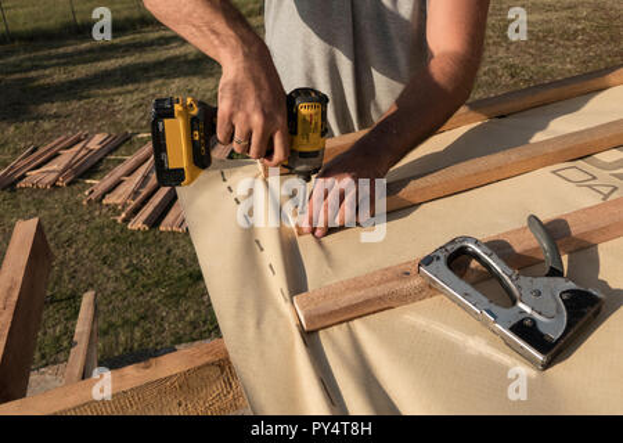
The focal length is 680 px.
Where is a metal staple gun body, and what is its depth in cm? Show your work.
Pixel: (530, 296)
Endpoints: (428, 255), (582, 326)
Span in pixels = √((582 − 428)² + (326 − 255)²) = 170 px
Actual span ≈ 15.7 cm
Distance = focal length × actual span ÷ span in pixels = 680 × 15.7 ÷ 170 = 62.8 cm
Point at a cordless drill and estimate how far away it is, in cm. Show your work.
Pixel: (200, 136)
Endpoints: (152, 141), (326, 129)
Span in pixels = √((326 − 152)² + (141 − 129)²) = 174 px
Actual span ≈ 20.4 cm
Distance = focal length × actual span ÷ span in pixels = 680 × 20.4 ÷ 174 = 79.7 cm
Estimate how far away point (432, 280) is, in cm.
66.5
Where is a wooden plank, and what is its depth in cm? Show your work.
Pixel: (83, 342)
Endpoints: (75, 382), (92, 291)
Span in pixels = √((92 − 75)² + (382 − 291)²) = 93 px
Actual span ≈ 15.5 cm
Distance = focal length × actual span ÷ span in pixels = 680 × 15.5 ÷ 93 = 113.3 cm
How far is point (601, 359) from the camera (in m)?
0.605
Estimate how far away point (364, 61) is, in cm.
105.2
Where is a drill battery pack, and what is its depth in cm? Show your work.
Pixel: (182, 139)
Endpoints: (177, 184), (186, 98)
Span in pixels = √((186 − 177)² + (184 − 98)²) = 86 px
Actual span ≈ 10.0 cm
Distance = focal length × actual span ÷ span in pixels = 680 × 10.0 ÷ 86 = 79.1 cm
